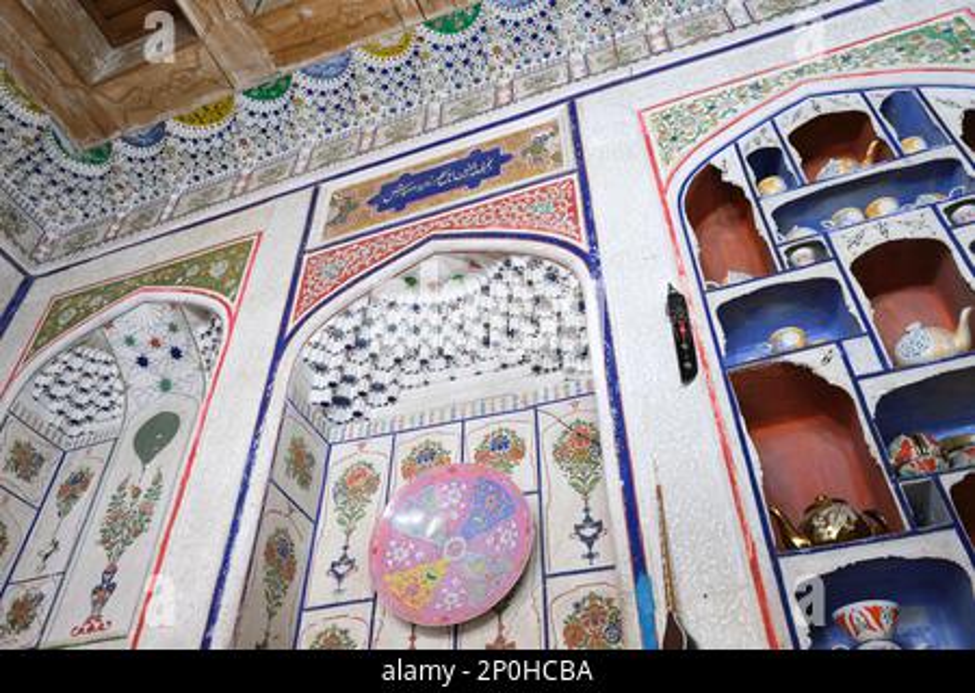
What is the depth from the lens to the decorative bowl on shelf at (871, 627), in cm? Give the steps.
Edge pixels: (833, 618), (898, 618)
Physical span across the view ~ 15.8 cm
Apparent span = 898 - 833 = 65 px
Focal length ~ 830 px
Distance = focal length * physical span / apparent span = 830 * 15.8 / 65 = 201.8 cm
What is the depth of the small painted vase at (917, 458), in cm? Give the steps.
Edge pixels: (888, 458), (945, 459)
Physical span across the view ~ 14.9 cm
Apparent span = sqrt((945 - 888)**2 + (459 - 458)**2) = 57 px
Distance = focal length * physical span / apparent span = 830 * 14.9 / 57 = 217.0 cm
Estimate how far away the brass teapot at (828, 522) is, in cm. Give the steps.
Edge pixels: (776, 533), (882, 514)
Physical span across the view ~ 28.1 cm
Apparent span = sqrt((882 - 776)**2 + (533 - 514)**2) = 108 px
Distance = focal length * physical span / apparent span = 830 * 28.1 / 108 = 216.0 cm
